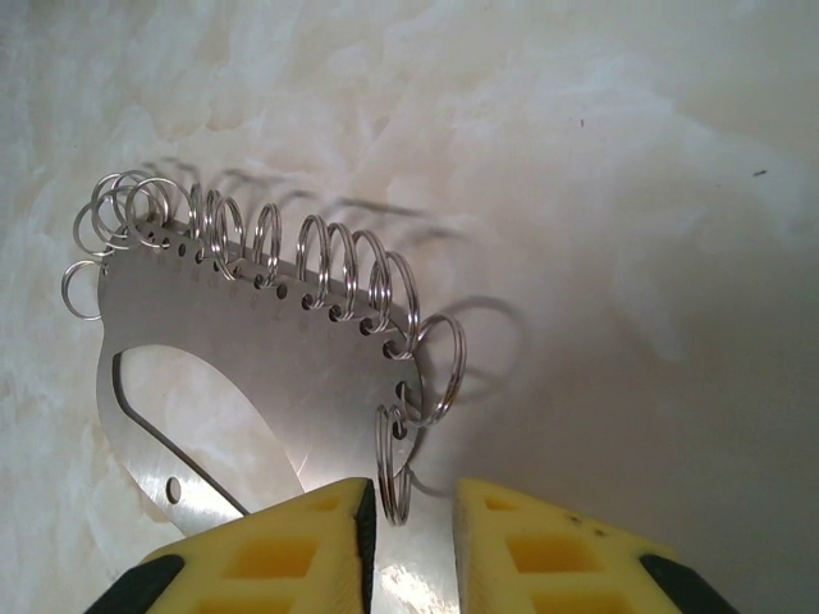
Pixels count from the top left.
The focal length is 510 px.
Sideways move to line up with the metal plate at (x=296, y=371), please.
(A) 0.030 metres left
(B) 0.030 metres right
A
If I'm looking through this camera, how far away is the metal plate at (x=296, y=371)?
(A) 0.069 metres
(B) 0.129 metres
(C) 0.020 metres
(D) 0.037 metres
B
